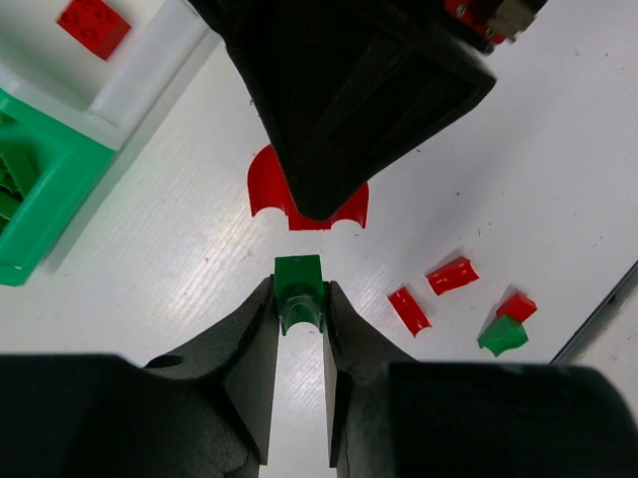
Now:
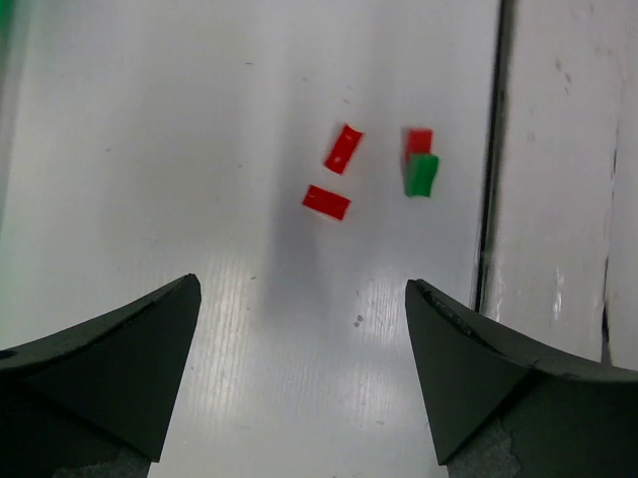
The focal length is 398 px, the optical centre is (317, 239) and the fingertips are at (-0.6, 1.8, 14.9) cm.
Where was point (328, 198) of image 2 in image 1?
[413, 309]
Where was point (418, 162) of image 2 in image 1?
[505, 326]
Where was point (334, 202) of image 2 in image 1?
[416, 316]
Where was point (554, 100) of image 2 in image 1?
out of view
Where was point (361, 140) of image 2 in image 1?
[472, 281]
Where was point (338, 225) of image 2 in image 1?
[409, 338]
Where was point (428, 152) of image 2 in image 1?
[520, 323]
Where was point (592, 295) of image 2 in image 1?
out of view
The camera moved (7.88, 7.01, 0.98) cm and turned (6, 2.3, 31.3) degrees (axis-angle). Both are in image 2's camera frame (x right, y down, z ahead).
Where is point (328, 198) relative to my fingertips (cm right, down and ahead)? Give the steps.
Match in image 1: (413, 309)
Lens distortion: small
Without the rotation = (413, 309) rotated by (-6, -2.3, -31.3) degrees = (432, 293)
Disparity in x = 432 - 328 = 104 px
Pixels from centre = 432 - 317 = 115 px
Depth = (focal length * move right - pixels from centre * move ahead) / disparity = (398 * 7.88 - 115 * 0.98) / 104 = (3136.24 - 112.7) / 104 = 3023.54 / 104 = 29.1 cm
Right of the camera = (x - centre x) * depth / focal length = (328 - 317) * 29.1 / 398 = 0.8 cm
Down from the camera = (y - centre y) * depth / focal length = (198 - 239) * 29.1 / 398 = -3.0 cm
From the fingertips = (right, down, depth) - fingertips = (0.8, -3.0, 29.1) - (-0.6, 1.8, 14.9) = (1.4, -4.8, 14.2) cm
Would closing now pinch that exact spot? no
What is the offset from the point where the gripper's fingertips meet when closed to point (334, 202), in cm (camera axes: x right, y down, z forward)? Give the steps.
Match in image 1: (416, 316)
Lens distortion: small
Without the rotation = (416, 316) rotated by (-6, -2.3, -31.3) degrees = (438, 297)
Disparity in x = 438 - 334 = 104 px
Pixels from centre = 438 - 317 = 121 px
Depth = (focal length * move right - pixels from centre * move ahead) / disparity = (398 * 7.88 - 121 * 0.98) / 104 = (3136.24 - 118.58) / 104 = 3017.66 / 104 = 29.0 cm
Right of the camera = (x - centre x) * depth / focal length = (334 - 317) * 29.0 / 398 = 1.2 cm
Down from the camera = (y - centre y) * depth / focal length = (202 - 239) * 29.0 / 398 = -2.7 cm
From the fingertips = (right, down, depth) - fingertips = (1.2, -2.7, 29.0) - (-0.6, 1.8, 14.9) = (1.8, -4.5, 14.1) cm
Would closing now pinch that exact spot? no
